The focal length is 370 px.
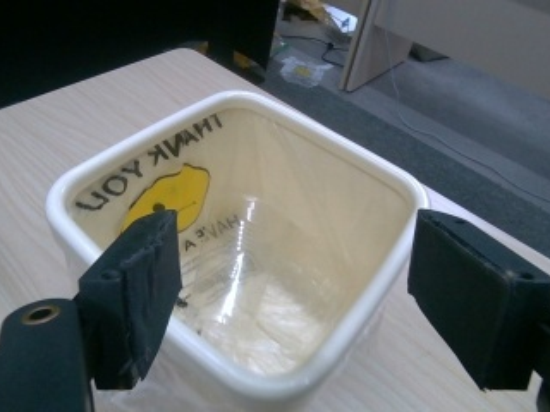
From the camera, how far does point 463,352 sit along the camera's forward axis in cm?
7.8

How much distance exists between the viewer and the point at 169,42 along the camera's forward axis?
4.463 ft

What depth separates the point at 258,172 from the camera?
29.3 centimetres

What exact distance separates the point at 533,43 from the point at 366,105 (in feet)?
2.06

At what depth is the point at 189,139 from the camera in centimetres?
24.7

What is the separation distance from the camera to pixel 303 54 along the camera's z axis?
1.92 m

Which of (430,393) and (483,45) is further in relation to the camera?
(483,45)

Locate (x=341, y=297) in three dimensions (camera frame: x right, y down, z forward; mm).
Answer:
(53, 74, 305)

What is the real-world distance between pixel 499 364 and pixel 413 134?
164.6cm

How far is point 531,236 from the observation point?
130.4 cm

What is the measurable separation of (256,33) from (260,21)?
5.1 centimetres

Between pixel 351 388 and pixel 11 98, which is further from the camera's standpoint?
pixel 11 98

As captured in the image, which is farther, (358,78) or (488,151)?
(358,78)

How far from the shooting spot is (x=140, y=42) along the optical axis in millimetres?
1254

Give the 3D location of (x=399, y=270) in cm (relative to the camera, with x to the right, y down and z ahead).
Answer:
(5.8, 3.0, 17.6)

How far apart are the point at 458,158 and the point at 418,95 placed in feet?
1.44

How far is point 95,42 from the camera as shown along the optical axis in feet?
3.58
